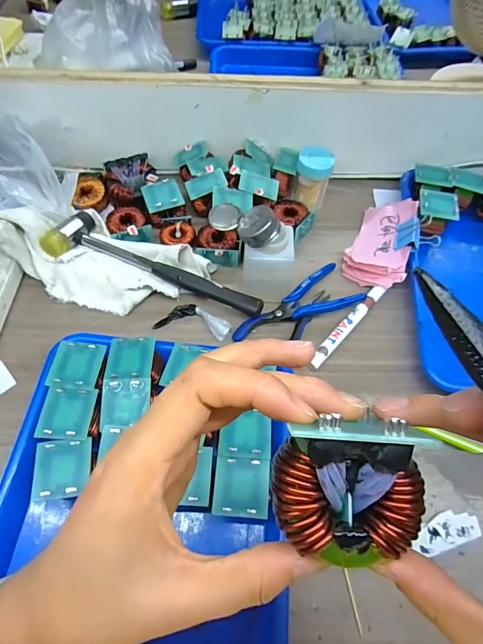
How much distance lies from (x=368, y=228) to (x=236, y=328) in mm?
233

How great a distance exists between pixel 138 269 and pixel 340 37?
1.947ft

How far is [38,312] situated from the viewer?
46.2 centimetres

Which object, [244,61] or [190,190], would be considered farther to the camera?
[244,61]

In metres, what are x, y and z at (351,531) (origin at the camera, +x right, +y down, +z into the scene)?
(0.035, 0.066, 0.125)

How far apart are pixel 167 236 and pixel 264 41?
48.4 cm

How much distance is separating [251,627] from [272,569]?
235 millimetres

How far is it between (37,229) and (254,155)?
0.285 m

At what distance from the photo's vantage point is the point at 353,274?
0.487 m

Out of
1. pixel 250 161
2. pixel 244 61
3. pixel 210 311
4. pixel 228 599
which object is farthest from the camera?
pixel 244 61

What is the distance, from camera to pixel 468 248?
0.540 m

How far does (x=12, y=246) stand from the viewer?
441mm

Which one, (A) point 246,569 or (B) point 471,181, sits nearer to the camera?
(A) point 246,569

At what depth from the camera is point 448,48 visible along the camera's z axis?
754 mm

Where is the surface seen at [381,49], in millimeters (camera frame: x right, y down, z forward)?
(249, -483, 698)

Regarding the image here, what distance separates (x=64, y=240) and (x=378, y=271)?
0.376m

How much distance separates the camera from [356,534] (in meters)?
0.124

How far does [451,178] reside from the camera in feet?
1.706

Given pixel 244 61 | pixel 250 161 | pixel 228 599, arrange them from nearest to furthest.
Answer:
pixel 228 599, pixel 250 161, pixel 244 61

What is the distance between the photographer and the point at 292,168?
0.512 m

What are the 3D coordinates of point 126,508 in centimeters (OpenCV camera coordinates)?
(-3.6, 5.7, 12.1)

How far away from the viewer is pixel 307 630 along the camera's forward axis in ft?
1.048

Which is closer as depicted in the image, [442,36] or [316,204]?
[316,204]
